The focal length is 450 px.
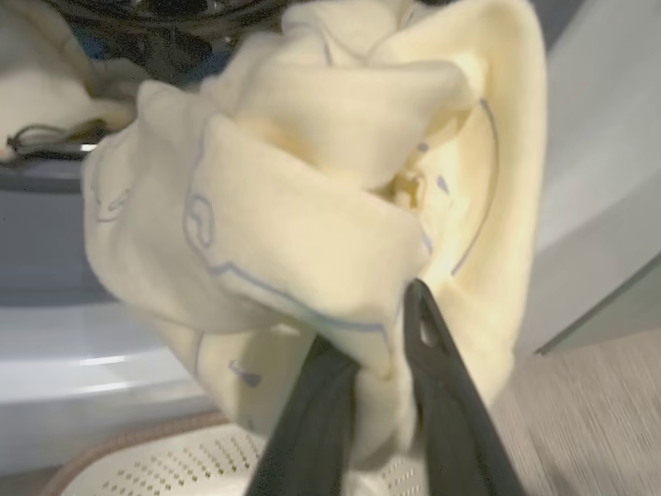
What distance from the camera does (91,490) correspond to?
361 millimetres

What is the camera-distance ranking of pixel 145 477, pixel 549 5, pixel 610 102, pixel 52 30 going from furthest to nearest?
pixel 145 477 > pixel 52 30 > pixel 610 102 > pixel 549 5

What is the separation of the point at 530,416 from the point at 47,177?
0.496m

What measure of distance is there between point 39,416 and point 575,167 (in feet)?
1.054

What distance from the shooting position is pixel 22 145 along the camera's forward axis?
0.222 m

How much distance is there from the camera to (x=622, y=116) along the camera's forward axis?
15.2 cm

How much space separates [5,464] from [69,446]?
0.069 metres

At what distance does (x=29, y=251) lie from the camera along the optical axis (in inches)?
8.34

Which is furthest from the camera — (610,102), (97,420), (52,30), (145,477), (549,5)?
(145,477)

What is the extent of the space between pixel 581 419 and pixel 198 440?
0.408 meters

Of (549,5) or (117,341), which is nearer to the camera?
(549,5)

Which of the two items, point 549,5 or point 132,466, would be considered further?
point 132,466

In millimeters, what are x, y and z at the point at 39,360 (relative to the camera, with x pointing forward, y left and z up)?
(249, 150, -58)

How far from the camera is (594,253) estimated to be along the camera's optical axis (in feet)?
0.736

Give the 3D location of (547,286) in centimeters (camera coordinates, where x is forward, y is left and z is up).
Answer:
(25.6, -13.0, -2.4)

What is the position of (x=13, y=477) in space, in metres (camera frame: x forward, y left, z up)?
(0.478, 0.314, -0.227)

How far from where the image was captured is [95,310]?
21.8 centimetres

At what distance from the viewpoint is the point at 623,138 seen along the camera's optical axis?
159 millimetres

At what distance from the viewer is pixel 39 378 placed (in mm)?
256

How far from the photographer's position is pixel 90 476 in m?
0.347

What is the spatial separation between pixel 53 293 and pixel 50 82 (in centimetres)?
10.0

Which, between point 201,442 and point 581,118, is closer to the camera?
point 581,118

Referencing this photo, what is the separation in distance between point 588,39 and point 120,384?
11.18 inches
